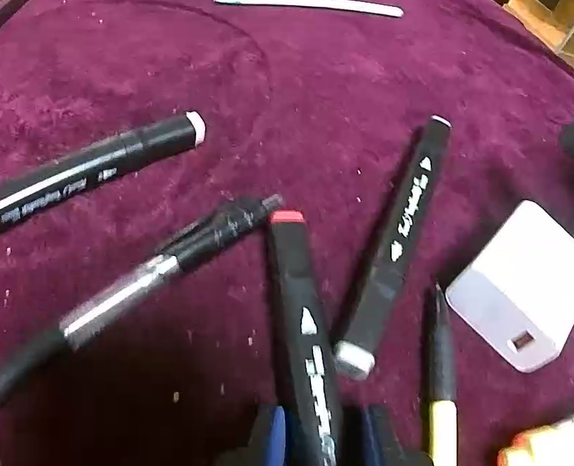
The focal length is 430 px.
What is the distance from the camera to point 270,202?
0.16 meters

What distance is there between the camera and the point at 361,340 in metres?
0.13

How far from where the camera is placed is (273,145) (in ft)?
0.63

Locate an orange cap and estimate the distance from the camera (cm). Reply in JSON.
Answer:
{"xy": [517, 462], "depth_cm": 10.9}

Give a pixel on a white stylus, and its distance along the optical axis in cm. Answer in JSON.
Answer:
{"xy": [308, 2], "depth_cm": 29.5}

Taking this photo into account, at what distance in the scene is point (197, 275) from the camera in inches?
5.80

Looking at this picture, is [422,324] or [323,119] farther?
[323,119]

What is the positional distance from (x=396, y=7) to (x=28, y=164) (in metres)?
0.31

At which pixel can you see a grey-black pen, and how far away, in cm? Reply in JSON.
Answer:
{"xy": [117, 301], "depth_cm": 12.9}

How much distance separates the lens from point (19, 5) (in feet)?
0.85

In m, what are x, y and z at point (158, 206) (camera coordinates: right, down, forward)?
(-0.050, -0.011, 0.163)

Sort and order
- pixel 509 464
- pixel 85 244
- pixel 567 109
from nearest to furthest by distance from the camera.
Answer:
pixel 509 464
pixel 85 244
pixel 567 109

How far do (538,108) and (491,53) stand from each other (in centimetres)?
7.3

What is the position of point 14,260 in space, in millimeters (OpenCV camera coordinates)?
(-104, 6, 139)

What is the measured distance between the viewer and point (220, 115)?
200mm

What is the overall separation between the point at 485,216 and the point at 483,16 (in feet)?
0.99

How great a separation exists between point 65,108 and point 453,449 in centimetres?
22.5

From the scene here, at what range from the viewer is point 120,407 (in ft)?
0.38

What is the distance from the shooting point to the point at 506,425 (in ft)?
0.43

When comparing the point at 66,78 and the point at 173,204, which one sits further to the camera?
the point at 66,78

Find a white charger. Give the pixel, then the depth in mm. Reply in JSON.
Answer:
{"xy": [524, 284], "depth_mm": 135}

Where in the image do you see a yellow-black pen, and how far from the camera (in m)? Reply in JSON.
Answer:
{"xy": [443, 391], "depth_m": 0.127}
